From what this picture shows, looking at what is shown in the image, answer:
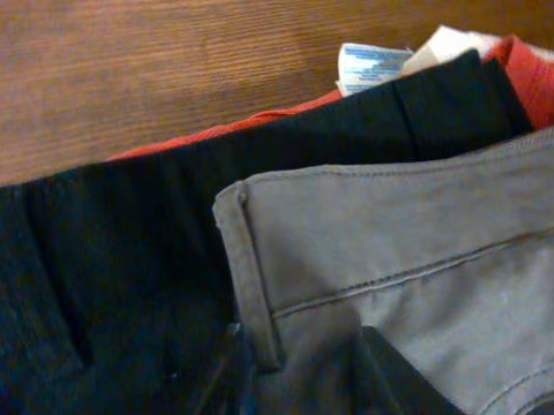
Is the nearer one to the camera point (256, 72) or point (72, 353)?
point (72, 353)

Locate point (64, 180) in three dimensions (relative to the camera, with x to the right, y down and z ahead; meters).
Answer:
(-0.069, -0.009, 0.125)

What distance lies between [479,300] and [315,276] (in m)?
0.065

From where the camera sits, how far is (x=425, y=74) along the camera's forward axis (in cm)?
16.1

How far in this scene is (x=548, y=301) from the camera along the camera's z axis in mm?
141

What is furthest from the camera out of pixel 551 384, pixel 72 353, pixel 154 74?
pixel 154 74

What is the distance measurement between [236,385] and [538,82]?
0.211m

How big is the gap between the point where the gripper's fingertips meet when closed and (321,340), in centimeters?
1.9

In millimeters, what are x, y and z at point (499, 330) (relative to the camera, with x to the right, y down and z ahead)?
(82, 45, 133)

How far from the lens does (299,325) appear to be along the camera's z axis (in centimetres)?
11.0

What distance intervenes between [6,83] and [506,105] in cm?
22.7

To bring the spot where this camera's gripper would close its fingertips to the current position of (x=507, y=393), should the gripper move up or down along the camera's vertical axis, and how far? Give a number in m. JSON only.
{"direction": "down", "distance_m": 0.033}

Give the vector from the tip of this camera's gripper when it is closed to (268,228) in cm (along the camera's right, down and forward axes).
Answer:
(-0.7, -2.8, 2.3)

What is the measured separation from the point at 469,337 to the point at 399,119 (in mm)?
89

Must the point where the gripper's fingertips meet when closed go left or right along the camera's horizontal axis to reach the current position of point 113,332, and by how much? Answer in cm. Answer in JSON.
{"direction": "left", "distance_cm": 5.6}

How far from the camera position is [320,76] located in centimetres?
19.4

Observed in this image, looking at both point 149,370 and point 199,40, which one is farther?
point 199,40

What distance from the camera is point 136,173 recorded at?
0.433 ft

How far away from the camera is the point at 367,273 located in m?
0.124

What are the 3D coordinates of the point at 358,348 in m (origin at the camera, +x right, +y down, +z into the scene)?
(0.020, 0.034, 0.088)

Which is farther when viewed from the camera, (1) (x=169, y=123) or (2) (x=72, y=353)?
(1) (x=169, y=123)

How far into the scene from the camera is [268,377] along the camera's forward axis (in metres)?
0.104

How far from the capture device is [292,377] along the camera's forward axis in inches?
4.14

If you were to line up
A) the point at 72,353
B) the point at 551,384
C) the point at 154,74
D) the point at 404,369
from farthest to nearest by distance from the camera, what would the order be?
the point at 154,74
the point at 551,384
the point at 72,353
the point at 404,369

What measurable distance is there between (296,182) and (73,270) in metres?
0.076

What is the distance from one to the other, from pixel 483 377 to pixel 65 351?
0.138m

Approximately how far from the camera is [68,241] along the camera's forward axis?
4.79 inches
